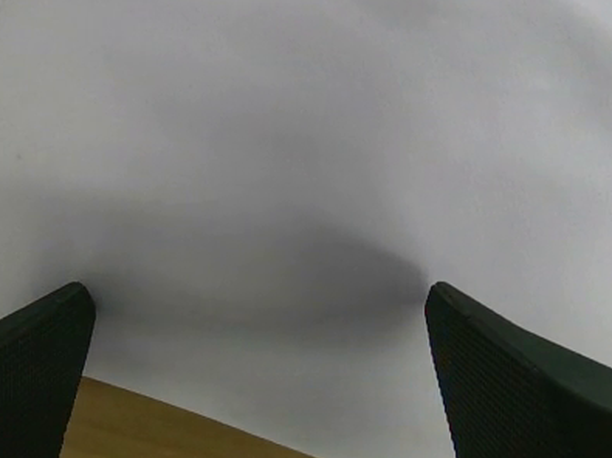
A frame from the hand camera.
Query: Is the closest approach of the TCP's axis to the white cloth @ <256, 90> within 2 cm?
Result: No.
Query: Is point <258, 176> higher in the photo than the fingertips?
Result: Yes.
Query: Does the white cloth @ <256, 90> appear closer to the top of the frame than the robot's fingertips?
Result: Yes.
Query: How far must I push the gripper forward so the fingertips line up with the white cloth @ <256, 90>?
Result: About 3.2 cm.
